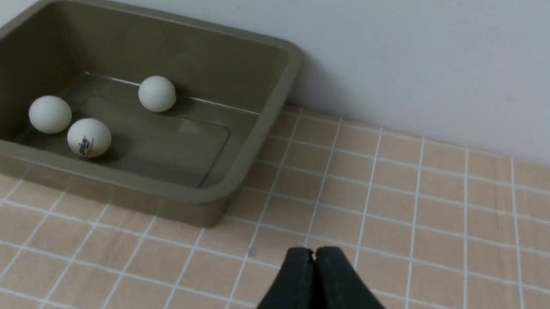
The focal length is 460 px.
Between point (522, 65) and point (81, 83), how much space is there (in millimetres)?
493

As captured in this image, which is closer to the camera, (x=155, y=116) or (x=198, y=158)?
(x=198, y=158)

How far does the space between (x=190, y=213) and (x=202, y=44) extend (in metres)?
0.202

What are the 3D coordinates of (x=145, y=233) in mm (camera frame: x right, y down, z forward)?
(-119, 73, 436)

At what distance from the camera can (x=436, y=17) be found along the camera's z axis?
0.431 meters

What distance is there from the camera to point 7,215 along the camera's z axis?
449mm

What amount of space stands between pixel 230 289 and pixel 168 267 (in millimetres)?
59

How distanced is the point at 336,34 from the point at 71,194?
308mm

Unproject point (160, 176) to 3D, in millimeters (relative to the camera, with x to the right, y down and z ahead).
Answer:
(-117, 22, 484)

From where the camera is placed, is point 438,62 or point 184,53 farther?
point 184,53

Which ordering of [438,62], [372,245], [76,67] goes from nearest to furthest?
[372,245]
[438,62]
[76,67]

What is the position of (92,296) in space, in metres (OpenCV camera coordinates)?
(-0.151, 0.118, 0.394)

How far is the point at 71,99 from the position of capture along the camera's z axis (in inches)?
22.16

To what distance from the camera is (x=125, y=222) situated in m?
0.444

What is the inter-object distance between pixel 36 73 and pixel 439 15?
0.430 meters

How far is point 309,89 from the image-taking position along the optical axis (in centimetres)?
54.4

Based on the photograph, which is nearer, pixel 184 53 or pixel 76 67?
pixel 184 53

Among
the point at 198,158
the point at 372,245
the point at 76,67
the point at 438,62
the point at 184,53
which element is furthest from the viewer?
the point at 76,67

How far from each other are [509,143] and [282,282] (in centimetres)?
48.5

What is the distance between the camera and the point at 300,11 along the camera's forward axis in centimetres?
47.5

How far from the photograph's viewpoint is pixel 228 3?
1.643 feet

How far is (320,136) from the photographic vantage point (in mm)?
530

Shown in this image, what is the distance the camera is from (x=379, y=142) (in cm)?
52.5
